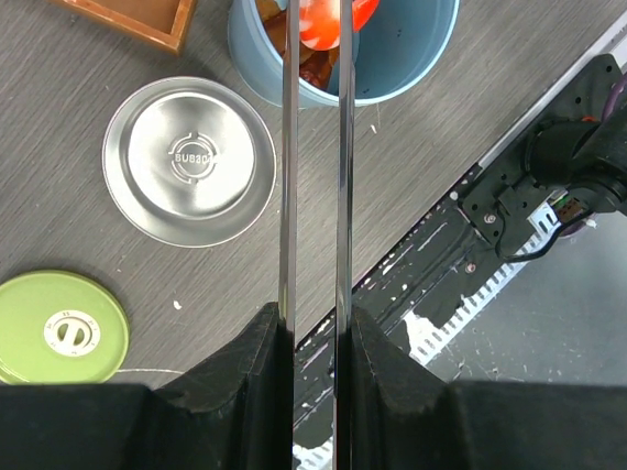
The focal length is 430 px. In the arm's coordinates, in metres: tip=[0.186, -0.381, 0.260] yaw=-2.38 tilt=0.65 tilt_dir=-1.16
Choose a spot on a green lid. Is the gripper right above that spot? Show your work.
Green lid: pixel (48, 327)
Going straight down, the gripper lands at: (248, 216)
Error right in the image ~ -0.164 m
Error up in the image ~ -0.094 m
Image right, in the arm's axes = (cos(yaw), sin(yaw)) = (cos(-2.38), sin(-2.38)) = (-0.724, -0.690)
Image up, in the arm's axes = (-sin(yaw), cos(yaw)) = (0.690, -0.724)
Move = error right * image right + error up * image up = -0.164 * (-0.724, -0.690) + (-0.094) * (0.690, -0.724) = (0.054, 0.181) m
Target = tip + move = (0.186, -0.381) + (0.054, 0.181) = (0.240, -0.200) m
Length of the move = sqrt(0.054**2 + 0.181**2) = 0.189 m
Lined up (within 0.02 m)? 0.189 >= 0.02, so no
